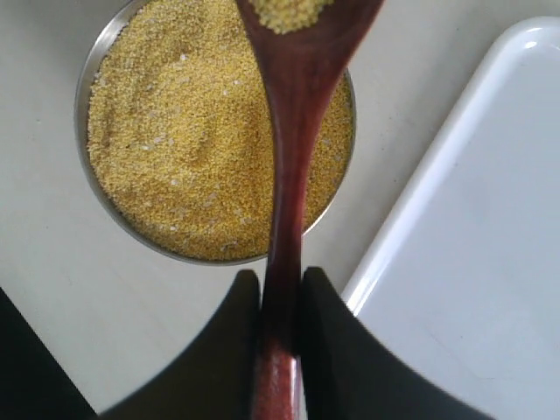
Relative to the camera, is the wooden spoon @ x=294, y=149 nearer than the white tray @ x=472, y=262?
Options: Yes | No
Yes
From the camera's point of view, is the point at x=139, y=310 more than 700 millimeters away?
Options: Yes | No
No
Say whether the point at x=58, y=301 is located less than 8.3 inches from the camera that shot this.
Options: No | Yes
No
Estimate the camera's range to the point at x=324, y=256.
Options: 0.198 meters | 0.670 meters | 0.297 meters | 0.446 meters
0.297 meters
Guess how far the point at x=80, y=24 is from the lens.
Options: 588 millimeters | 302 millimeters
302 millimeters
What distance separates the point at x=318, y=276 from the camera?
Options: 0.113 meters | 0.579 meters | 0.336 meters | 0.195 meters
0.113 meters
